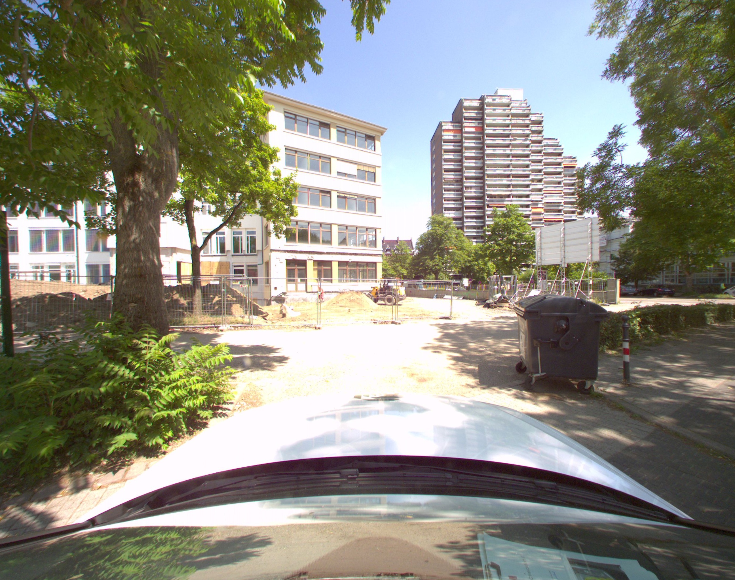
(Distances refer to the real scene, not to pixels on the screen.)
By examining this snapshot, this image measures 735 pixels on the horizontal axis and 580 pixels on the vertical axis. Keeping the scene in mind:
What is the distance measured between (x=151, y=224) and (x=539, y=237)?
29.1m

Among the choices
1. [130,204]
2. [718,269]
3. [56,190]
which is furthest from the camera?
[718,269]

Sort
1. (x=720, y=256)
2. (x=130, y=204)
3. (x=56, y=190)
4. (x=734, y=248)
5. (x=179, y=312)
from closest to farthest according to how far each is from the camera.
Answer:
(x=56, y=190), (x=130, y=204), (x=179, y=312), (x=734, y=248), (x=720, y=256)

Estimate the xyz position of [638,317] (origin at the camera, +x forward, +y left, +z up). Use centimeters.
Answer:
(730, -704, -77)

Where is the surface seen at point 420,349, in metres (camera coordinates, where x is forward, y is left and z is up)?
(7.05, -1.23, -1.56)

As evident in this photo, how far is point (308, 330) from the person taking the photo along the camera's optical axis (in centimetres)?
1063

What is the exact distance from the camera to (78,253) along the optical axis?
33182 mm

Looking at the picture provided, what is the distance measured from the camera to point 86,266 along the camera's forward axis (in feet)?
110

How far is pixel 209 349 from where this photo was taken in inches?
122

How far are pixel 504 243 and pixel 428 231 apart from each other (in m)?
12.4

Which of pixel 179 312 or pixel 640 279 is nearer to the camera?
pixel 179 312

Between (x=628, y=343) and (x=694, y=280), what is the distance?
5393 cm

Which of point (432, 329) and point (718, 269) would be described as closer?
point (432, 329)

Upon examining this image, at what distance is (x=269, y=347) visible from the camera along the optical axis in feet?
24.8

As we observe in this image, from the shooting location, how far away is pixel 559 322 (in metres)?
4.02

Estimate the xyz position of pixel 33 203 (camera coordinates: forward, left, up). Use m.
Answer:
(2.14, 2.63, 0.65)

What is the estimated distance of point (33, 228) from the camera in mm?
33245

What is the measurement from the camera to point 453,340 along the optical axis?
8357 mm

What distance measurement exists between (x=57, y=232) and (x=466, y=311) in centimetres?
4783

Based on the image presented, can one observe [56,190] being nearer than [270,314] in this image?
Yes

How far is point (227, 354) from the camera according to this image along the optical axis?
3141 millimetres

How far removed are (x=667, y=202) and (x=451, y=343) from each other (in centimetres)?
684

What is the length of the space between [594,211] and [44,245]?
2081 inches
